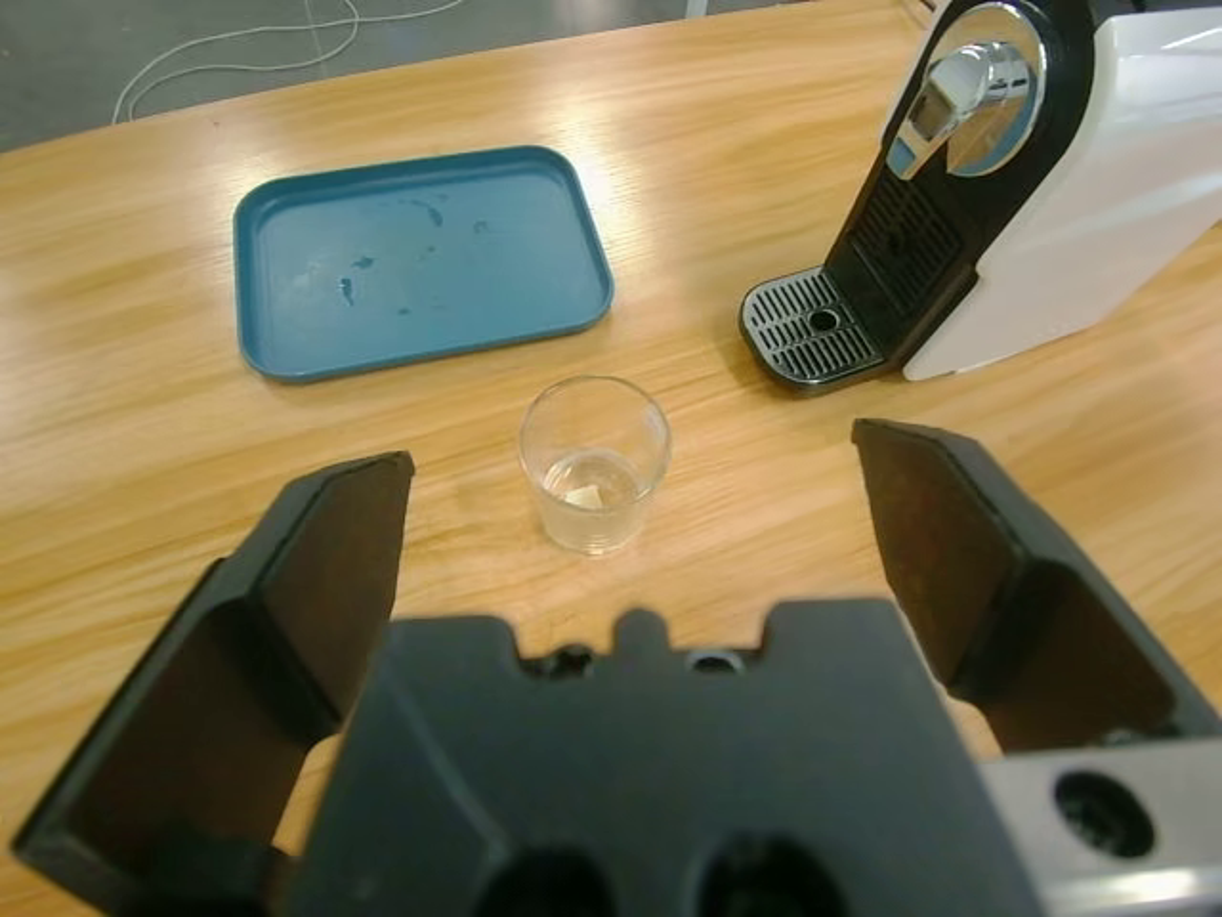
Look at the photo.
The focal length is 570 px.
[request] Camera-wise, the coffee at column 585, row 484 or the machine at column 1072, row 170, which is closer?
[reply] I'd say the machine.
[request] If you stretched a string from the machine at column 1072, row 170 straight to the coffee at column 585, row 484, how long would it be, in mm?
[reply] Just about 268 mm.
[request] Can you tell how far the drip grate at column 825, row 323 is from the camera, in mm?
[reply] It's 376 mm away.
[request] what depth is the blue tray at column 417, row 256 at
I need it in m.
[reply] The camera is 0.395 m from the blue tray at column 417, row 256.
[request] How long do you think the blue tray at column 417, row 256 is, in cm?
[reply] 24.4 cm or so.
